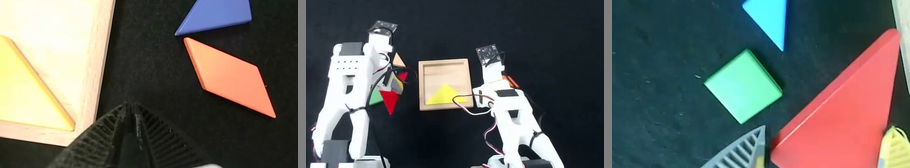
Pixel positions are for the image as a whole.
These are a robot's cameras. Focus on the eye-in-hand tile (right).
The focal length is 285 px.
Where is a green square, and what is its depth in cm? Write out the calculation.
Pixel: (742, 85)
Endpoints: (725, 65), (761, 109)
Apparent size = sqrt((761 - 725)**2 + (109 - 65)**2) = 57 px
Actual size ~ 3.6 cm
Distance = focal length * actual size / apparent size = 285 * 3.6 / 57 = 18.0 cm
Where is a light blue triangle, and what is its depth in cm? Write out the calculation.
Pixel: (771, 5)
Endpoints: (742, 4), (786, 7)
Apparent size = sqrt((786 - 742)**2 + (7 - 4)**2) = 44 px
Actual size ~ 2.4 cm
Distance = focal length * actual size / apparent size = 285 * 2.4 / 44 = 15.5 cm
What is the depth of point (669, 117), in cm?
19.8
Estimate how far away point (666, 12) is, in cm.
17.0
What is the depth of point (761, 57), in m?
0.180
